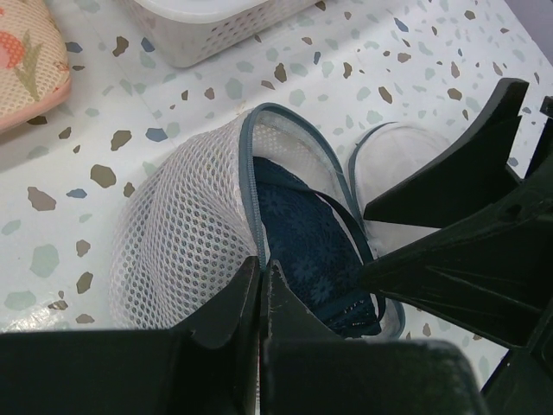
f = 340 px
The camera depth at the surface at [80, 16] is 0.260m.
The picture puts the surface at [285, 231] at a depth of 0.187m.
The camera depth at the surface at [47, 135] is 0.231m.
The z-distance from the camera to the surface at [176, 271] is 0.159m.
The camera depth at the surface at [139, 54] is 0.268m.
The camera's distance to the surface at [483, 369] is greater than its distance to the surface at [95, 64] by 0.045m.
